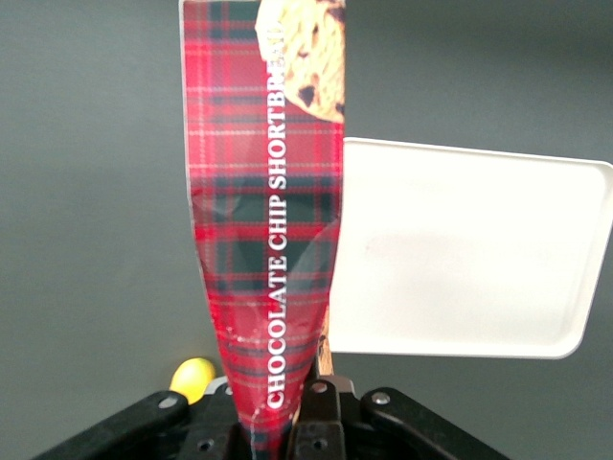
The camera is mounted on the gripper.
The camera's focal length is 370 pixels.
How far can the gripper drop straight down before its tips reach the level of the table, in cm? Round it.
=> 29
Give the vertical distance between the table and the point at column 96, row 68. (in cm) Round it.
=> 0
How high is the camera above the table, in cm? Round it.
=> 44
